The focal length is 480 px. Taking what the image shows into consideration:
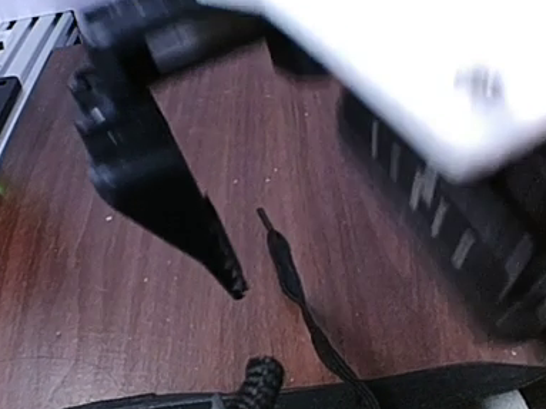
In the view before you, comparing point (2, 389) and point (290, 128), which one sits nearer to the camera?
point (2, 389)

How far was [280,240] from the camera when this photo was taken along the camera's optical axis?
0.270 meters

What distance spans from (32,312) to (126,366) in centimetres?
6.9

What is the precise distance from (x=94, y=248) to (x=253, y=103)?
0.153 meters

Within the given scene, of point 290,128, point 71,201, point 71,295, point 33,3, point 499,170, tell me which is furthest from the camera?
point 33,3

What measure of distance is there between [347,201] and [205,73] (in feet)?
0.536

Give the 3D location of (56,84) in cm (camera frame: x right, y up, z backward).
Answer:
(-18.6, 10.1, -37.7)

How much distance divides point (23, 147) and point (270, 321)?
0.759ft

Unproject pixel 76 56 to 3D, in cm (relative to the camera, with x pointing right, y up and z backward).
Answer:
(-17.9, 13.4, -40.2)

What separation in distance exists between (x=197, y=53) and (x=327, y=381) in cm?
17.7

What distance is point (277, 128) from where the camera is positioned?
1.077 feet

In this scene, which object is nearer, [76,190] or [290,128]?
[76,190]

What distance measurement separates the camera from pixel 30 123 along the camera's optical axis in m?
0.350

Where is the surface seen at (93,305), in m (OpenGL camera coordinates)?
(-0.098, -0.057, -0.252)

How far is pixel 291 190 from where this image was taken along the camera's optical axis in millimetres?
295

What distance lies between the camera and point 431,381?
7.65 inches

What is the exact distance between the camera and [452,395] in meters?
0.191

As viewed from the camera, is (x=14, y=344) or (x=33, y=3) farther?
(x=33, y=3)

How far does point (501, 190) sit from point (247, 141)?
279 mm

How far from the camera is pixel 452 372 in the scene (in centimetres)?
19.6

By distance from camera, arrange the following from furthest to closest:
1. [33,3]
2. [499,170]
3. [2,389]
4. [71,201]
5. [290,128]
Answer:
[33,3]
[290,128]
[71,201]
[2,389]
[499,170]

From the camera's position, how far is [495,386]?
0.619 ft

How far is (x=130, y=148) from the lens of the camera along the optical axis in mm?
100
